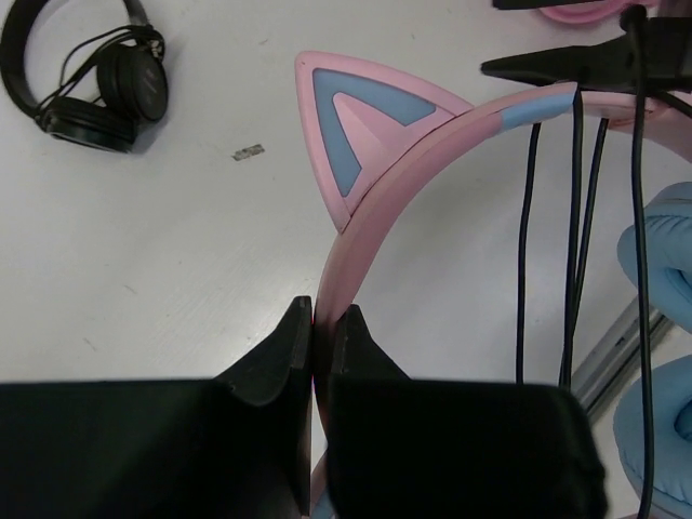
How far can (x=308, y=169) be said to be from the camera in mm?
419

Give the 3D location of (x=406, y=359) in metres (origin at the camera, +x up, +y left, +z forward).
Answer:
(-0.093, -0.058, 0.410)

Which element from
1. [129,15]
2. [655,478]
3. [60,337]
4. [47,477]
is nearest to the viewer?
[47,477]

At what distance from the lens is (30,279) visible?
0.404m

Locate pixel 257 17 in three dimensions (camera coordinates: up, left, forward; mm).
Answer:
(249, 89, 426)

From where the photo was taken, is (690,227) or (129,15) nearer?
(690,227)

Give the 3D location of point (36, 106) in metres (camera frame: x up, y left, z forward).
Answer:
(0.150, 0.296, 0.401)

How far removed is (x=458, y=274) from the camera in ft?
1.367

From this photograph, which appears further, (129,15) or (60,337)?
(60,337)

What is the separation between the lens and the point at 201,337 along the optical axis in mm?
406

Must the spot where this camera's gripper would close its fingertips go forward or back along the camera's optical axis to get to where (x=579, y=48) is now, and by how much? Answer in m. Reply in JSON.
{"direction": "forward", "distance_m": 0.034}

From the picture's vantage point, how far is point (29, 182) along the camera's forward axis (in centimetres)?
40.9

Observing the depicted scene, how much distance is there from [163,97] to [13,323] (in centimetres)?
26.0

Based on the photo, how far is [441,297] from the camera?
1.361 feet

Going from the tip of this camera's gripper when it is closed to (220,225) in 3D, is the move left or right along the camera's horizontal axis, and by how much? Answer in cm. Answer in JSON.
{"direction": "left", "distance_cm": 11.6}

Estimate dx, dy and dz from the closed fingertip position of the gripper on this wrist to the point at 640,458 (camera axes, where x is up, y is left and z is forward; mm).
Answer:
(-56, -116, 7)

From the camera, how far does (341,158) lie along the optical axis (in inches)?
4.85

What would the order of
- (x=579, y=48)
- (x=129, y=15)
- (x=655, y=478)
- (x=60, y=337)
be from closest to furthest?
(x=655, y=478) → (x=579, y=48) → (x=129, y=15) → (x=60, y=337)

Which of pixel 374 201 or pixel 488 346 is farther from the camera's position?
pixel 488 346

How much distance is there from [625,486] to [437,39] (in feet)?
1.567

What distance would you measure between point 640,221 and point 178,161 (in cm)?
38.7

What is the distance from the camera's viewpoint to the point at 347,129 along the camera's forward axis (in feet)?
0.405

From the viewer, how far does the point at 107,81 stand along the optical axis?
1.161ft

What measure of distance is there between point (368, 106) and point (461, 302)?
32.1 cm

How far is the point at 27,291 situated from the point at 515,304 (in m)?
0.473

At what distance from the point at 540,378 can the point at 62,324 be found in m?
0.465

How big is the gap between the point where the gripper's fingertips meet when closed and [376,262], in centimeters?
26.8
